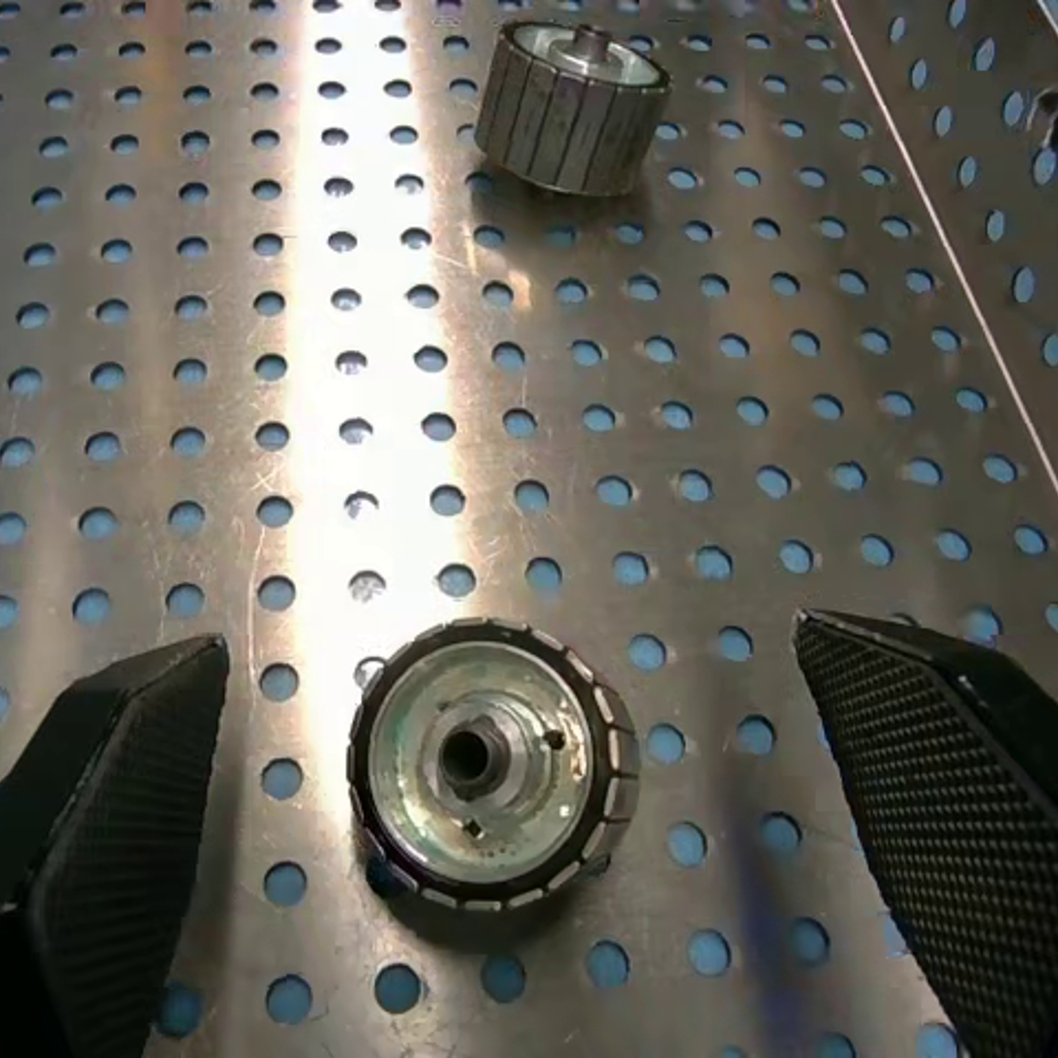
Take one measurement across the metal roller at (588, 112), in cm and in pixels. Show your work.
Real size ~ 3.4 cm
Edge pixels: (488, 87), (652, 128)
Size in pixels = sqrt((652 - 488)**2 + (128 - 87)**2) = 169 px
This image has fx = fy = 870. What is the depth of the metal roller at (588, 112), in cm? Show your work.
Distance from the camera = focal length * real size / size in pixels = 870 * 3.4 / 169 = 17.5 cm
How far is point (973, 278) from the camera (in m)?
0.183
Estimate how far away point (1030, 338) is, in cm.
17.0
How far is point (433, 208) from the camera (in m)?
0.178
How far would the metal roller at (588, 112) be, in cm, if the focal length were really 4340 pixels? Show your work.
Distance from the camera = focal length * real size / size in pixels = 4340 * 3.4 / 169 = 87.3 cm
